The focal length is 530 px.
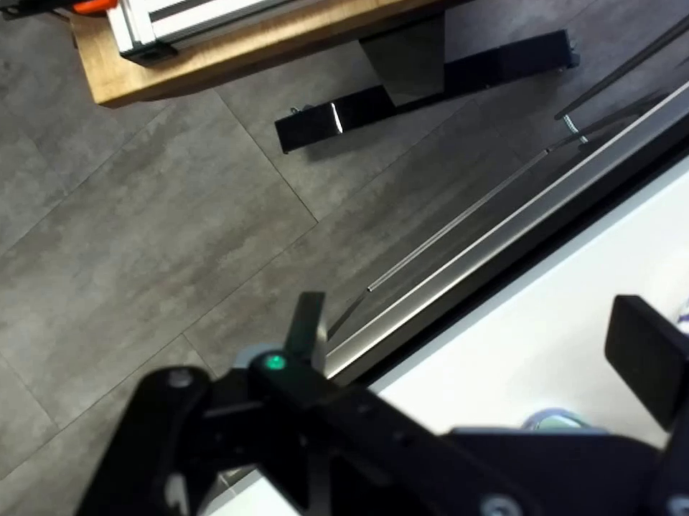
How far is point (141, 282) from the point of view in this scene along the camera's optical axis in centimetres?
135.7

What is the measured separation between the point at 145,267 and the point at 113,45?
3.094 feet

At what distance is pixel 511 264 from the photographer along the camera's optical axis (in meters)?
0.409

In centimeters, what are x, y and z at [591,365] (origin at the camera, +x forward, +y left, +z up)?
(36.8, -17.6, -7.7)

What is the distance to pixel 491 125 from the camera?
1.160 metres

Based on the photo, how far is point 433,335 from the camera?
1.345 feet

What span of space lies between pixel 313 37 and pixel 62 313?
122.0 cm

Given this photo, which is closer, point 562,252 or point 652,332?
point 652,332

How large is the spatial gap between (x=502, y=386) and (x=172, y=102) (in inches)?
45.38

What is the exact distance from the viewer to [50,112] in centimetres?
135.3

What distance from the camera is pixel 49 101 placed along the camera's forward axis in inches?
53.16

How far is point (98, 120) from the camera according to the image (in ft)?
4.369

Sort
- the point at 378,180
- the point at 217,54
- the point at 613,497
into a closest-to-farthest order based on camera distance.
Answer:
the point at 613,497, the point at 217,54, the point at 378,180

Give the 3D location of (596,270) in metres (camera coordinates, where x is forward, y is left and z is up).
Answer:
(0.362, -0.177, -0.009)

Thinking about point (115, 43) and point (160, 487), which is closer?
point (160, 487)

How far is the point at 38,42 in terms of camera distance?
1.336 meters

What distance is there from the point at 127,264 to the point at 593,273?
1.232m

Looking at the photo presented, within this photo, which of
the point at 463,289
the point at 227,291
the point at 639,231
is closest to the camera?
the point at 639,231

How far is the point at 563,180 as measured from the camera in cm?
40.7

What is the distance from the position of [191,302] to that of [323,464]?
1303 millimetres

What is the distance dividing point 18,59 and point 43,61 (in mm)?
69

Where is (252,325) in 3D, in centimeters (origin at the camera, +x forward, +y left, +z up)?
(131.8, 22.6, -16.7)

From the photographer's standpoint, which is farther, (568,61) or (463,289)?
(568,61)
